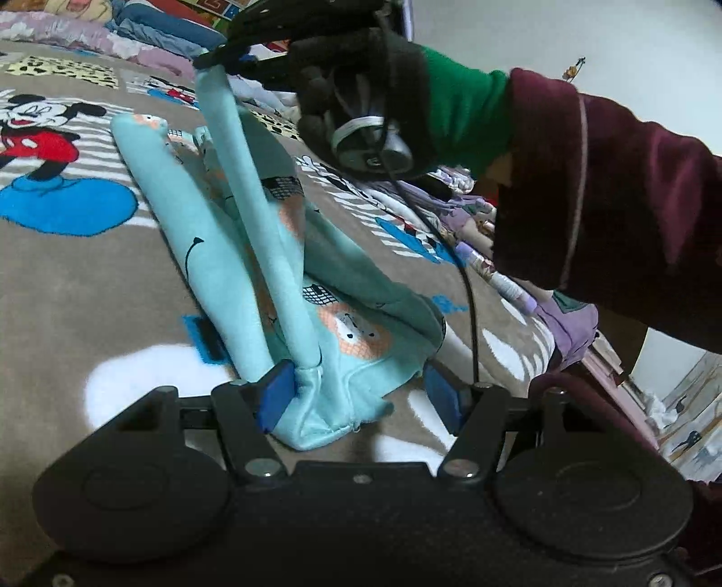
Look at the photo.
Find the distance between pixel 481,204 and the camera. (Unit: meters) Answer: 0.715 meters
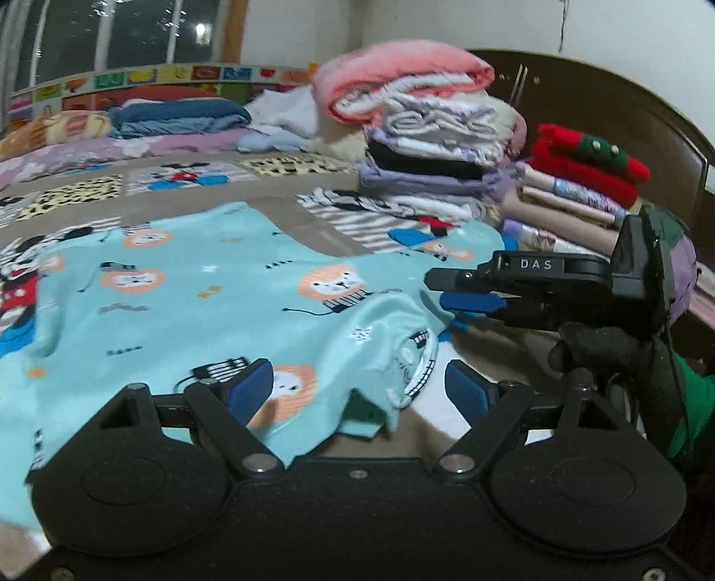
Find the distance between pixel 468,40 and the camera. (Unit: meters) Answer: 1.129 meters
